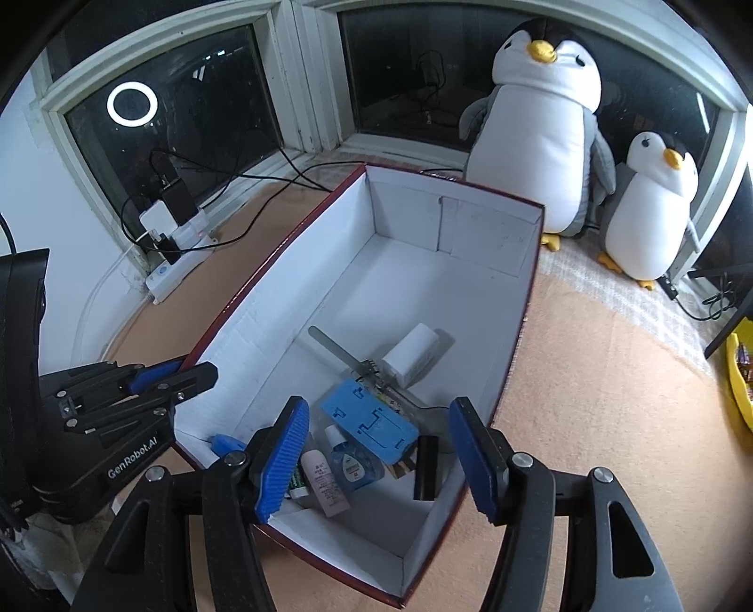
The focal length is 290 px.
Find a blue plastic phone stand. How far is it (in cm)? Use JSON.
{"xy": [370, 426], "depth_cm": 21.6}
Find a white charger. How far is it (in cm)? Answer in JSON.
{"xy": [412, 353], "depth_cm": 22.7}
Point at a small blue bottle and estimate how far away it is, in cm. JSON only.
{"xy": [351, 466], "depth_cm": 20.0}
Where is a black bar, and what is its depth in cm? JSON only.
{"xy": [426, 469], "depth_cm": 19.8}
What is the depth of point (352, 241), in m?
0.316
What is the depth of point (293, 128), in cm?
47.1
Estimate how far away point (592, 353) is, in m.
0.244
